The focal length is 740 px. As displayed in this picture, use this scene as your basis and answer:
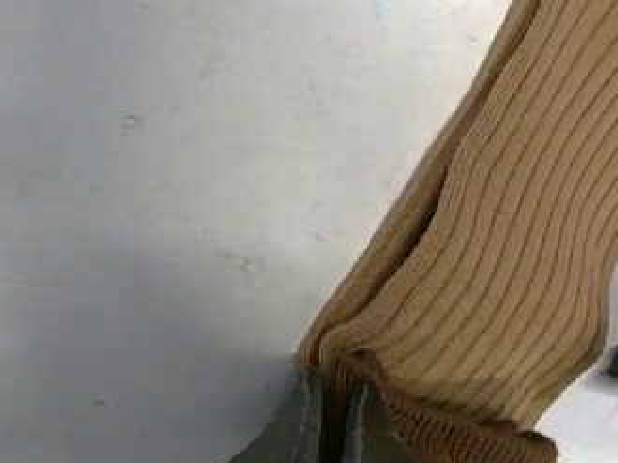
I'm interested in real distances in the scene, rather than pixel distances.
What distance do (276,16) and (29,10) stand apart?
0.04 metres

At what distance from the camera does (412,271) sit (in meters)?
0.15

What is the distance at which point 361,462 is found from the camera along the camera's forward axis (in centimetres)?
9.5

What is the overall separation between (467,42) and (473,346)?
67 mm

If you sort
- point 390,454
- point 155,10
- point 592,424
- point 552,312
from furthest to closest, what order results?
point 592,424
point 552,312
point 155,10
point 390,454

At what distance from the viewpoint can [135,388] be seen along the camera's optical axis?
5.25 inches

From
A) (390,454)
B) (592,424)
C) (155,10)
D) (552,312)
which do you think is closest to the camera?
(390,454)

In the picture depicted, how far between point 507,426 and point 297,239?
78 mm

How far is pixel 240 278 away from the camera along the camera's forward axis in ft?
0.46

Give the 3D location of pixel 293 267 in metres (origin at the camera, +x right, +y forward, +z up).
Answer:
(-0.003, 0.145, -0.007)

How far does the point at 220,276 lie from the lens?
13.7 cm

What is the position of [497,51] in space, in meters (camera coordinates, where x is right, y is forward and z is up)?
(0.040, 0.158, 0.038)

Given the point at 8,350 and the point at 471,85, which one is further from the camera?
the point at 471,85

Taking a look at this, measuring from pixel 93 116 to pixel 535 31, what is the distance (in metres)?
0.10

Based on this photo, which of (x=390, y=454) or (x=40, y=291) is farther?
(x=40, y=291)

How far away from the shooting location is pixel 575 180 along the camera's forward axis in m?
0.17

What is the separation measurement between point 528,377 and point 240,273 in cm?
8.3

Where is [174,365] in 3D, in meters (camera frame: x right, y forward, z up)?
(-0.024, 0.136, -0.025)

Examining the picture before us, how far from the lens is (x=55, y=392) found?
125mm

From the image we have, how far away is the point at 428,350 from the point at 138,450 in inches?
2.53

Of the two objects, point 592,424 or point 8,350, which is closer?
point 8,350

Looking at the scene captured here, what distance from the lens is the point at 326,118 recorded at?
0.462 ft

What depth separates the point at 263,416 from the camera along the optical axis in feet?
0.49
